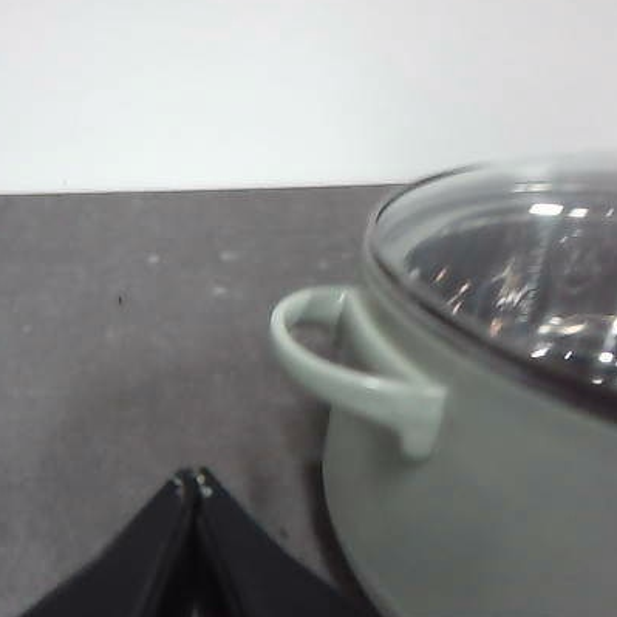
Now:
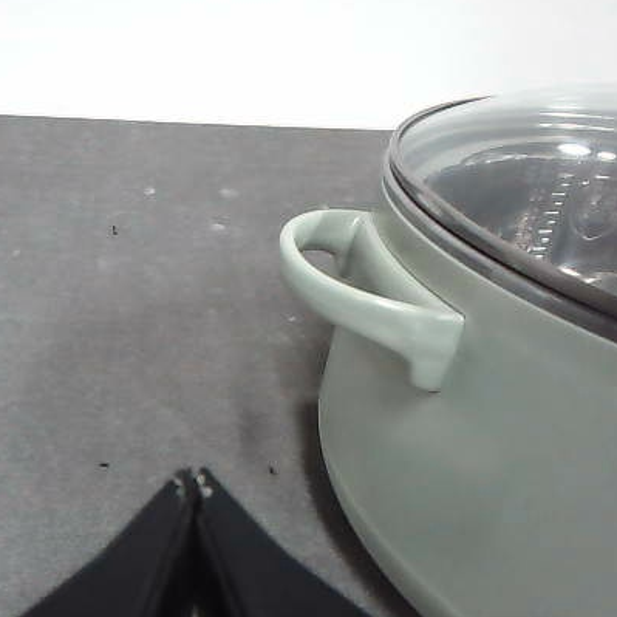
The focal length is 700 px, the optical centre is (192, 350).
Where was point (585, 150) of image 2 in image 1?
[558, 210]
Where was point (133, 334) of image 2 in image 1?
[142, 404]
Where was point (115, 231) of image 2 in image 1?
[121, 301]
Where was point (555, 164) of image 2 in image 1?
[531, 226]
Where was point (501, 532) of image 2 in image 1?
[499, 592]
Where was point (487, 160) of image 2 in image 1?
[463, 228]
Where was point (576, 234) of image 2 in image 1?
[559, 287]
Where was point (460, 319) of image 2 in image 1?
[442, 393]
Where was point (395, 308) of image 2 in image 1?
[380, 386]
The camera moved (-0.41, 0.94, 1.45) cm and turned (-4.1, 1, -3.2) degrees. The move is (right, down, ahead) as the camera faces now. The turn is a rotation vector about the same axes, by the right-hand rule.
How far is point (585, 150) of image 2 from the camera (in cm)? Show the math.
Match in image 1: (558, 210)
Lens distortion: small
Without the rotation = (558, 210) rotated by (4.1, -1, 3.2) degrees = (557, 179)
Disparity in y = 179 - 150 = 29 px
Pixels from centre = 179 - 350 = -171 px
Depth = (focal length * move down - pixels from centre * move ahead) / disparity = (700 * 0.94 - (-171) * 1.45) / 29 = (658 - (-247.95)) / 29 = 905.95 / 29 = 31.2 cm
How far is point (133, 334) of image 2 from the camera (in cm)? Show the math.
Match in image 1: (142, 404)
Lens distortion: small
Without the rotation = (142, 404) rotated by (4.1, -1, 3.2) degrees = (128, 351)
Disparity in y = 351 - 334 = 17 px
Pixels from centre = 351 - 350 = 1 px
Depth = (focal length * move down - pixels from centre * move ahead) / disparity = (700 * 0.94 - 1 * 1.45) / 17 = (658 - 1.45) / 17 = 656.55 / 17 = 38.6 cm
